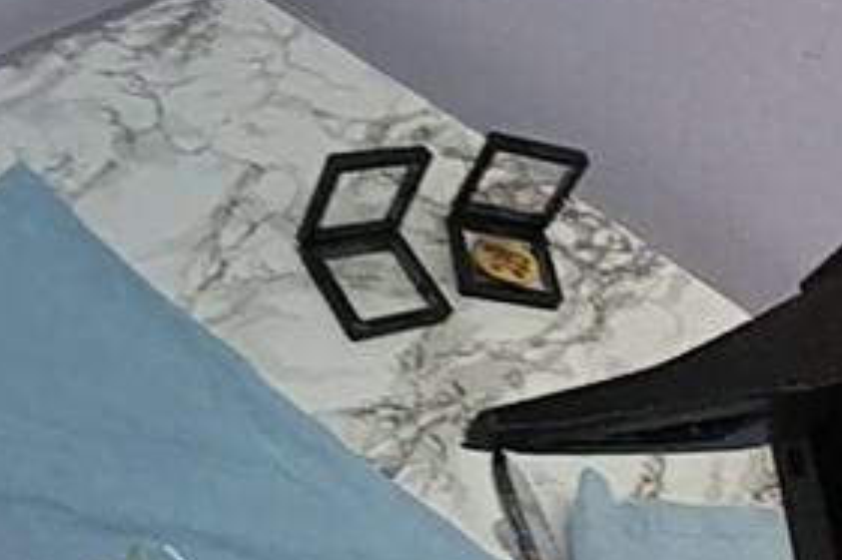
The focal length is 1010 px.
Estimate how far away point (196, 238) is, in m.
0.596
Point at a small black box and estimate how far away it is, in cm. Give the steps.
Position in the image: (346, 235)
Endpoints: (359, 150), (381, 335)
Span in the image = √((381 - 359)² + (335 - 150)²) = 186 px
Real span ≈ 10.6 cm
Depth = focal length × real span / span in the image = 1010 × 10.6 / 186 = 57.6 cm
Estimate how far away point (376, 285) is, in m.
0.602
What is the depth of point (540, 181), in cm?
66.6
